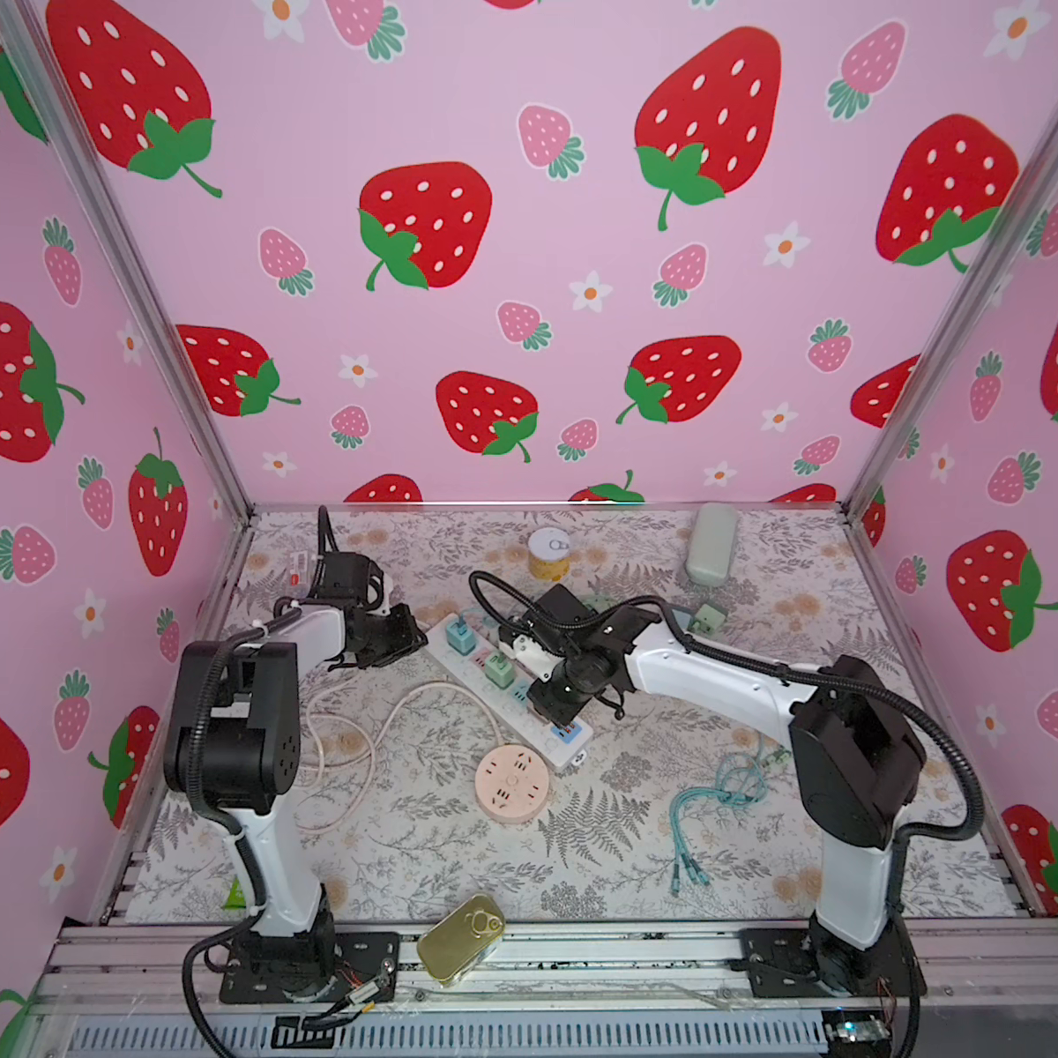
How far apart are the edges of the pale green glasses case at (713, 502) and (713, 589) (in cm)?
18.7
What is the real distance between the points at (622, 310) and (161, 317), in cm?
68.8
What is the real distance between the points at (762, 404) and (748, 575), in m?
0.30
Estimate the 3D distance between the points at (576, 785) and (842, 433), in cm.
78.6
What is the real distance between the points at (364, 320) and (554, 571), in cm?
50.3
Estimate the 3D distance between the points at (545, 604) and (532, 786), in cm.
29.2
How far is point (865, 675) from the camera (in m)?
0.52
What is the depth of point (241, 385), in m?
1.07
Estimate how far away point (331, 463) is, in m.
1.20
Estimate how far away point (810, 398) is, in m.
1.10
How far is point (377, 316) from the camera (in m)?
0.99
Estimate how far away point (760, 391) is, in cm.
109.3
